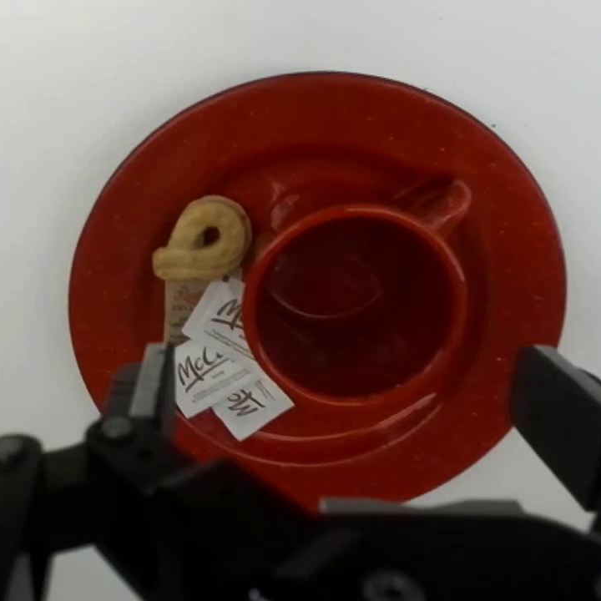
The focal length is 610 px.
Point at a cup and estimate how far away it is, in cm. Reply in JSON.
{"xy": [355, 297], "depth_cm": 33.3}
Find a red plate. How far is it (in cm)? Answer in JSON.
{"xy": [340, 132], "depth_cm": 29.7}
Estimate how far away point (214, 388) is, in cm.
34.6
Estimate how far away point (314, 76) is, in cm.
28.3
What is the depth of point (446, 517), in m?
0.096
